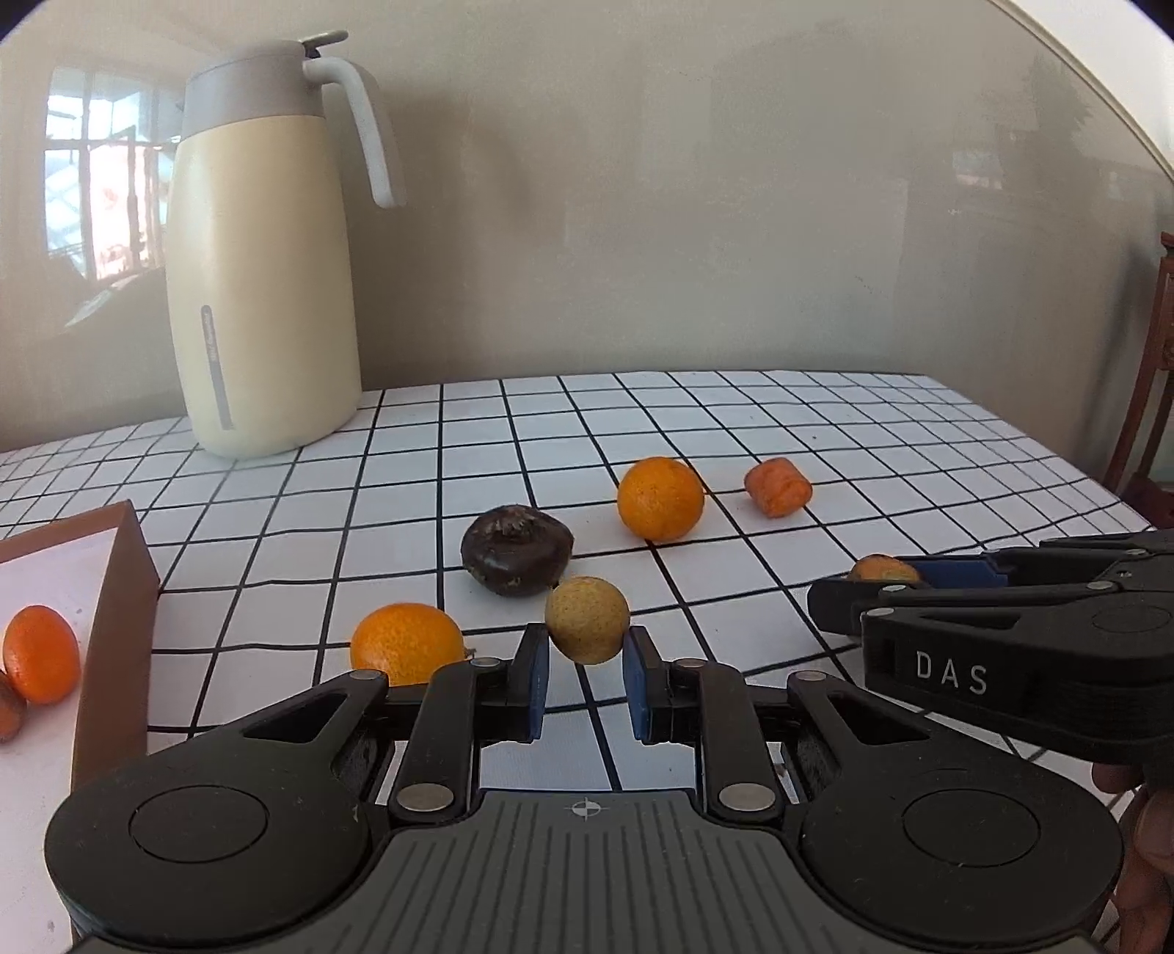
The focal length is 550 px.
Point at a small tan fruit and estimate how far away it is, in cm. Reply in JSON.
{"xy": [588, 614], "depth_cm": 14.9}
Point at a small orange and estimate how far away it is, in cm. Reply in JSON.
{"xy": [662, 494], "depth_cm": 23.8}
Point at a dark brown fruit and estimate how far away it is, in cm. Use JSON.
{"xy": [515, 551], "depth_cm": 20.5}
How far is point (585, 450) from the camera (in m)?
0.331
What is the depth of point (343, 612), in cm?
20.4
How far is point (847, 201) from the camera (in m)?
0.444
